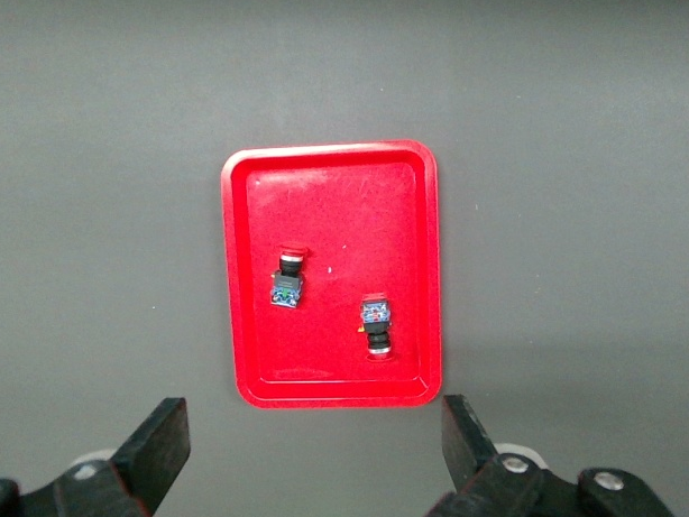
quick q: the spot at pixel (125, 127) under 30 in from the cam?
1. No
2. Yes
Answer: 2
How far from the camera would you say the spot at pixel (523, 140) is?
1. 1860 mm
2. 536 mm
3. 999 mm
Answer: 2
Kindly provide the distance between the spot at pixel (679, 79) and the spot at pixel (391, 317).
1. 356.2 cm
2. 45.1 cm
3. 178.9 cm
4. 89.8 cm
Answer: 2
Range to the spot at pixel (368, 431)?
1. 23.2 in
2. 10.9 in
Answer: 1
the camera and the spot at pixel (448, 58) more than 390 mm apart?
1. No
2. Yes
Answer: 2
